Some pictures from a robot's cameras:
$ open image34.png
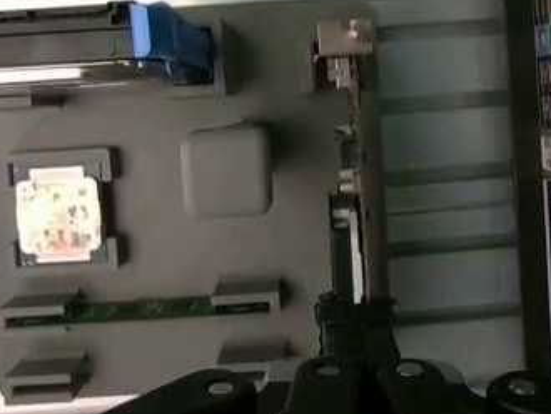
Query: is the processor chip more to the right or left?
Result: left
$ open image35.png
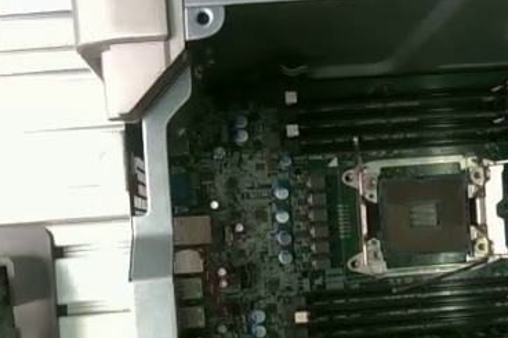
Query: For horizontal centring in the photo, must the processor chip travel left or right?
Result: left
